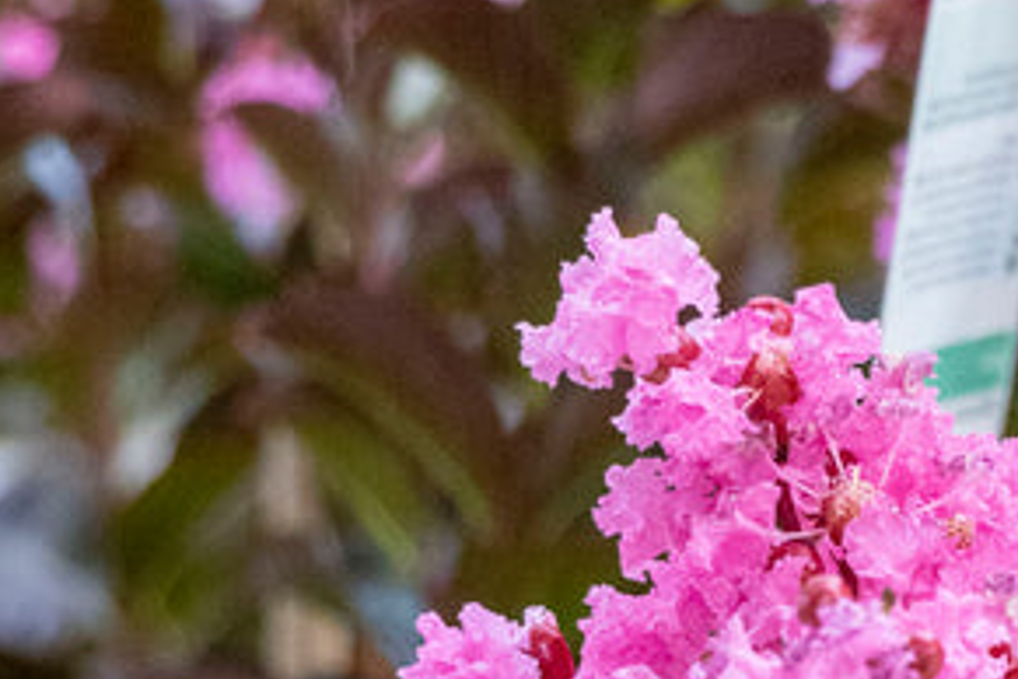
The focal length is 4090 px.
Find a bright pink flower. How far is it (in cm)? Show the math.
Location: (620, 306)
Endpoints: (536, 376), (690, 243)
Size in the image = sqrt((690 - 536)^2 + (376 - 243)^2) = 203 px
True size: about 2.7 cm
Depth = focal length * true size / size in the image = 4090 * 2.7 / 203 = 54.4 cm
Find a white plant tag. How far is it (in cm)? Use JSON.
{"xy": [1002, 50], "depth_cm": 75.0}
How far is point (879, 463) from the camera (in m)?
0.552
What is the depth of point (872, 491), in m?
0.547
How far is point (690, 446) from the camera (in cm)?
54.8
